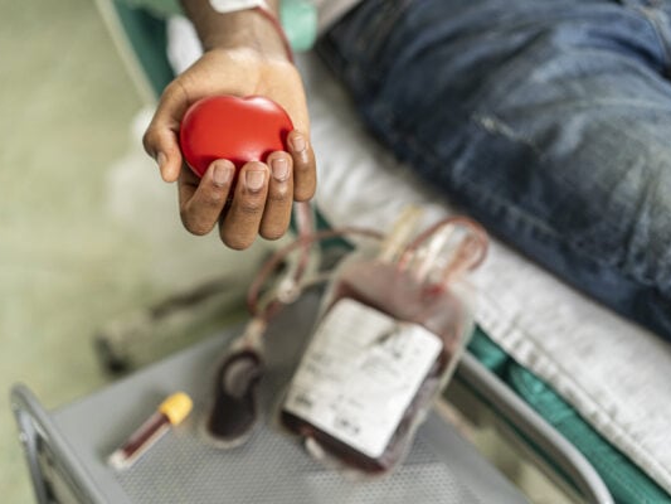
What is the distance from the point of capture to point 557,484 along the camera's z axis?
74cm

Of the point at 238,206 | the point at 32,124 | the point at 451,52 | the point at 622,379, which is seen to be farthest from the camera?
the point at 32,124

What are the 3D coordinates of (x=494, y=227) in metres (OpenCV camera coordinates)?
(0.17, -0.03, 0.83)

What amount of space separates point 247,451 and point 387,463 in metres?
0.14

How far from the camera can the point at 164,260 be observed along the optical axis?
134cm

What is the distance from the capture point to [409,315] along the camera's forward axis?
0.76m

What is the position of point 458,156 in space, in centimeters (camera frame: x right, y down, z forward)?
(13, -10, 82)

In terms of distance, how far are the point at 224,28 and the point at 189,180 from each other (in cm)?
19

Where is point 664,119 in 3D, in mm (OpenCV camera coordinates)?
(317, -128, 760)

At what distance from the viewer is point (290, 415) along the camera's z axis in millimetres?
745

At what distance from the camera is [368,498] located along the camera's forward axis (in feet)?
2.38

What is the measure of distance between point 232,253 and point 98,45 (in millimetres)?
898

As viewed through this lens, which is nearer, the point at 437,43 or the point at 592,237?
the point at 592,237

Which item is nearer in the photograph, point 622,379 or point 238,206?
point 238,206

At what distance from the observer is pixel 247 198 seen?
49 centimetres

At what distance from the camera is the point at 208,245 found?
51.4 inches

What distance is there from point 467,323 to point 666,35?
0.40 meters

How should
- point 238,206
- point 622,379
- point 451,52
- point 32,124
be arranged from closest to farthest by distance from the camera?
1. point 238,206
2. point 622,379
3. point 451,52
4. point 32,124

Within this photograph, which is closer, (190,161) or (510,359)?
(190,161)

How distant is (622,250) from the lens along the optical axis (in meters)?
0.73

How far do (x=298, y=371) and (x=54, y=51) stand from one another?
1.48m

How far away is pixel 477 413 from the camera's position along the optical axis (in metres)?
0.81

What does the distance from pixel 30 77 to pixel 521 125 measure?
146cm
